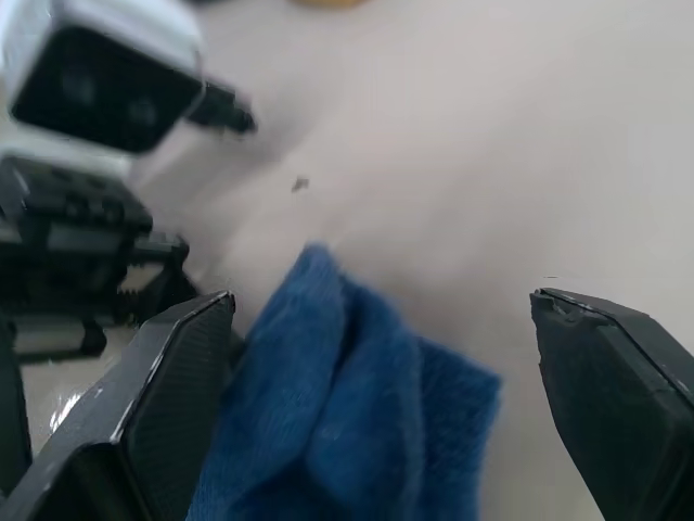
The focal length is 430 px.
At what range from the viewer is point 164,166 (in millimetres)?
212

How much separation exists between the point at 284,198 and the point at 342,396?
0.103 meters

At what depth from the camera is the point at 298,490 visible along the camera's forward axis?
108 millimetres

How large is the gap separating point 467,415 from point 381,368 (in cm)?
2.8

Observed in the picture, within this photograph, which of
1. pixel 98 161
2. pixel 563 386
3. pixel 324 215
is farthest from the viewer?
pixel 324 215

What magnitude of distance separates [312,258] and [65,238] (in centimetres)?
7.3

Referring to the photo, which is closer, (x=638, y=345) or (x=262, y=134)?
(x=638, y=345)

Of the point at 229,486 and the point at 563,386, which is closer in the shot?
the point at 563,386

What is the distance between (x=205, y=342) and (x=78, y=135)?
8.5cm

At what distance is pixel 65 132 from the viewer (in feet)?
0.403

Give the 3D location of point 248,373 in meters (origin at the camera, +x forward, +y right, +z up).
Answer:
(0.112, -0.025, -0.030)

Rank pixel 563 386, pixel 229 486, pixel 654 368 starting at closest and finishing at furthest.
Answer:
pixel 654 368 < pixel 563 386 < pixel 229 486

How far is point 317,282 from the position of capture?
11.5 centimetres

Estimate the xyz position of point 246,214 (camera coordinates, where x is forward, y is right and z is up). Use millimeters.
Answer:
(188, -42, 20)

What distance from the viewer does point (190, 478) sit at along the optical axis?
2.75 inches

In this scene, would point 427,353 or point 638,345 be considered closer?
point 638,345

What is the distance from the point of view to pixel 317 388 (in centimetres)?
11.1

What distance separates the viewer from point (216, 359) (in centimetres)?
8.8

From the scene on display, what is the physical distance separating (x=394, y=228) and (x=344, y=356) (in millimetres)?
68

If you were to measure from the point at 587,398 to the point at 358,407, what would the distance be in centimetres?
5.4

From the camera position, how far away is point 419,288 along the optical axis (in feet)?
0.500

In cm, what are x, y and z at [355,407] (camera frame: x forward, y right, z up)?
(11.0, 0.3, -3.8)

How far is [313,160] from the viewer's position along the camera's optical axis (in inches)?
7.73
